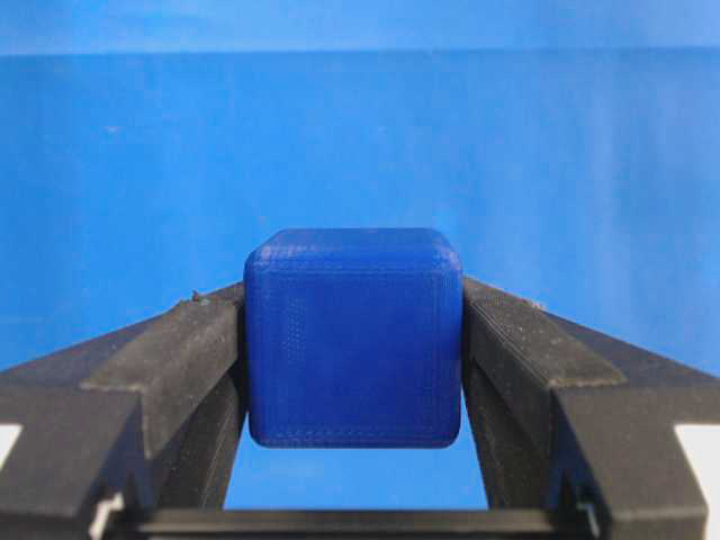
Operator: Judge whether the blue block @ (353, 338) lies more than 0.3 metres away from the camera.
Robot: No
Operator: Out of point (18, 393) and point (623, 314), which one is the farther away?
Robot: point (623, 314)
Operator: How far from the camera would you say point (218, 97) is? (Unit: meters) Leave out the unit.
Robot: 0.363
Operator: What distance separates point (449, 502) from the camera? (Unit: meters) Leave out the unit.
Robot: 0.383
